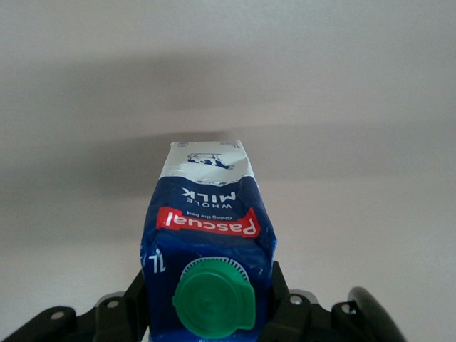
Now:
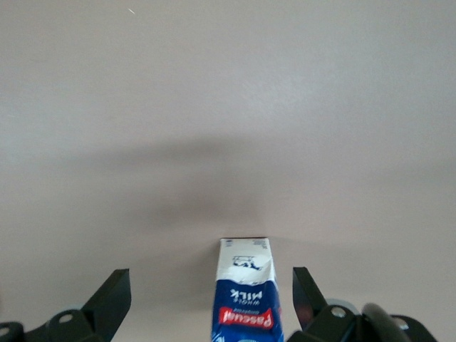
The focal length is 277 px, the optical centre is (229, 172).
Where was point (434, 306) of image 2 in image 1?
[415, 223]
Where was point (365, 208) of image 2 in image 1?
[370, 116]
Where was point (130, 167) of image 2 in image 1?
[73, 41]
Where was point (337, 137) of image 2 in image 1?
[355, 19]
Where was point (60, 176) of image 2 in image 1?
out of view
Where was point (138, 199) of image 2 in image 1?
[89, 89]
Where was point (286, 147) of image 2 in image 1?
[287, 27]
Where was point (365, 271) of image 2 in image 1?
[356, 188]
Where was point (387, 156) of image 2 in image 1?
[410, 50]
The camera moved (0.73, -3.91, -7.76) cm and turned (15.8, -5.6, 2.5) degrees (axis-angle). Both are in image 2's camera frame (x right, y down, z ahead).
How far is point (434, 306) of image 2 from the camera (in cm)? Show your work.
Match in image 1: (415, 223)
Lens distortion: small
With the camera's turn undone = (415, 223) rotated by (-15.8, 5.6, -2.5) degrees = (483, 306)
Disparity in x = 483 - 434 = 49 px
Pixels from centre = 483 - 229 = 254 px
Depth = (focal length * move right - pixels from centre * move ahead) / disparity = (277 * 0.73 - 254 * (-7.76)) / 49 = (202.21 - (-1971.04)) / 49 = 2173.25 / 49 = 44.4 cm
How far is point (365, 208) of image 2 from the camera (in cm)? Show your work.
Match in image 1: (370, 116)
Lens distortion: small
With the camera's turn undone = (370, 116) rotated by (-15.8, 5.6, -2.5) degrees = (402, 185)
Disparity in x = 402 - 365 = 37 px
Pixels from centre = 402 - 229 = 173 px
Depth = (focal length * move right - pixels from centre * move ahead) / disparity = (277 * 0.73 - 173 * (-7.76)) / 37 = (202.21 - (-1342.48)) / 37 = 1544.69 / 37 = 41.7 cm
